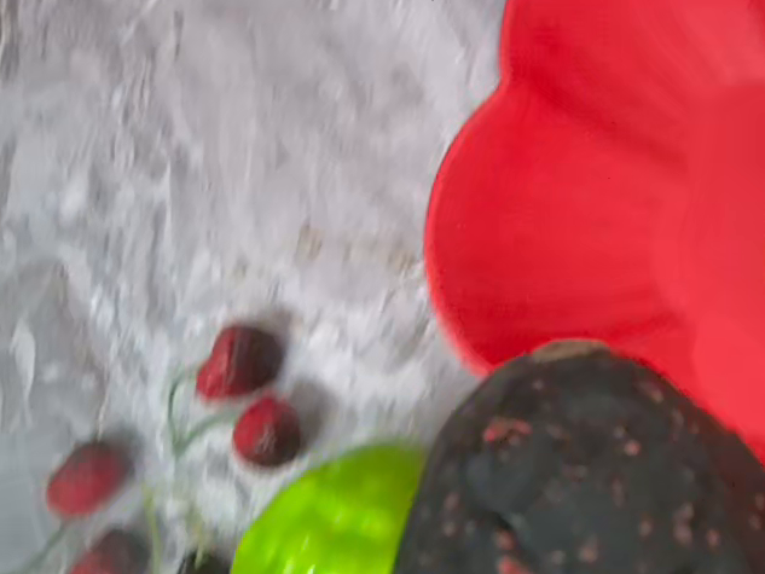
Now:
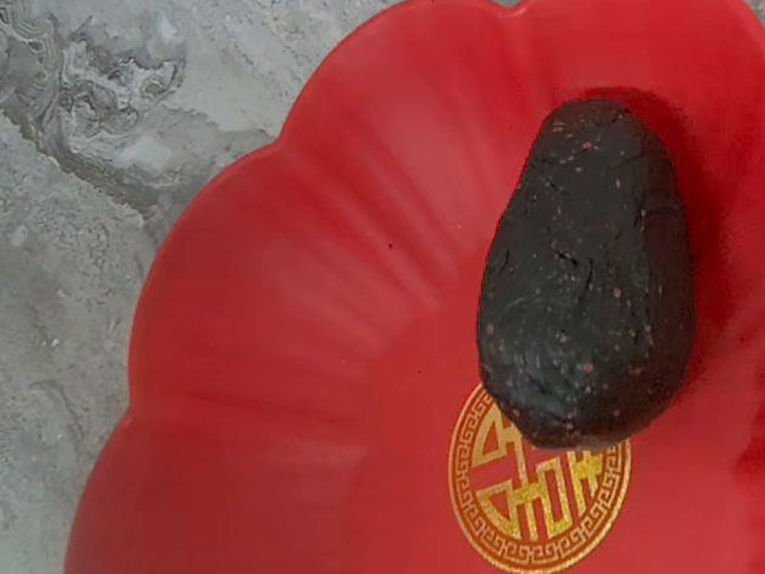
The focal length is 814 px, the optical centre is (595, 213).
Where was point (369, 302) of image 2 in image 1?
[713, 52]
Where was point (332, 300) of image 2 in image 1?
[681, 39]
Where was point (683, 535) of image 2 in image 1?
out of view
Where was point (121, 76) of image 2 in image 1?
out of view
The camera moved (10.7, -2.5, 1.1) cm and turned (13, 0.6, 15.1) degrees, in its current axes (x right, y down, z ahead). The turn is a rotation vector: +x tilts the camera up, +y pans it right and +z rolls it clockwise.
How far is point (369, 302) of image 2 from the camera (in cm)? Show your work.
In image 1: (713, 52)
Lens distortion: small, but non-square pixels can throw off triangulation
Depth ≈ 27.4 cm
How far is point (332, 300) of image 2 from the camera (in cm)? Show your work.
In image 1: (681, 39)
Lens distortion: small, but non-square pixels can throw off triangulation
Depth ≈ 27.3 cm
